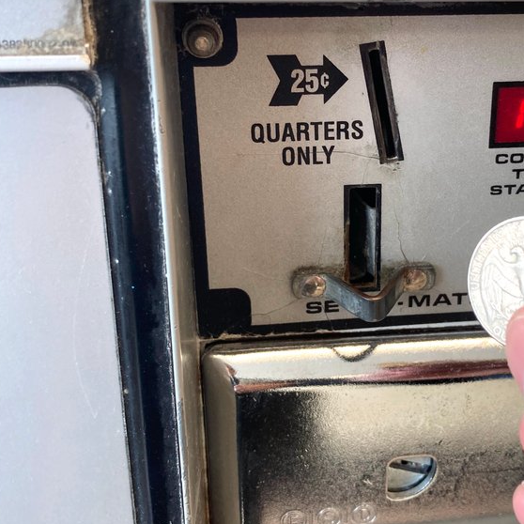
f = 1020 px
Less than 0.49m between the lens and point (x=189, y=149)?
Yes.
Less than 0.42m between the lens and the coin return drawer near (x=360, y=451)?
Yes.
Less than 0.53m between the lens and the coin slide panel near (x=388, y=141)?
Yes.
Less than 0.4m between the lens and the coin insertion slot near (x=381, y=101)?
Yes.
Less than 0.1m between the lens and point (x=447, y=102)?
No.
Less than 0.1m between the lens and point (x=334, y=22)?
No.
